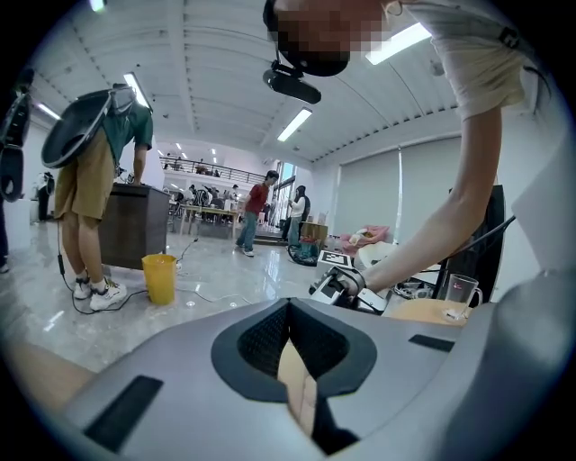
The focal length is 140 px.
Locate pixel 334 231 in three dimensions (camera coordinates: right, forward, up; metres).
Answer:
(1.297, 3.646, 0.017)

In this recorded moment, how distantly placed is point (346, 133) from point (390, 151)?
1.05m

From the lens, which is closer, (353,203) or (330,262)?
(330,262)

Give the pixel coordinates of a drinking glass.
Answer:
(459, 291)

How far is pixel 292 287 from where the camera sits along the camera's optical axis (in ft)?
4.32

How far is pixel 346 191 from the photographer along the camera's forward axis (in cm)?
334.7

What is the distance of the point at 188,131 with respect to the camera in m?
2.71

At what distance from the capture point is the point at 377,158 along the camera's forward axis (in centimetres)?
256.8

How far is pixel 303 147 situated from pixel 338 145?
0.99 metres

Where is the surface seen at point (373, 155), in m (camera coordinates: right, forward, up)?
(2.036, 2.639, 1.819)

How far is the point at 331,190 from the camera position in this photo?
363.0 centimetres

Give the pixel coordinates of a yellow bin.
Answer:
(160, 277)

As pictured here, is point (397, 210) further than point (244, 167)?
No

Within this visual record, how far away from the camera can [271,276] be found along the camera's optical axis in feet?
4.95

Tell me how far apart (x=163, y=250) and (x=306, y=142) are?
3.85 metres

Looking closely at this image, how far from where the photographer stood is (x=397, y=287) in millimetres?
1369

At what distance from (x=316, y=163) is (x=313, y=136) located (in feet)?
4.32

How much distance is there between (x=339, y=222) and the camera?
3509 mm

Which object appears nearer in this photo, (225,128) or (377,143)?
(377,143)
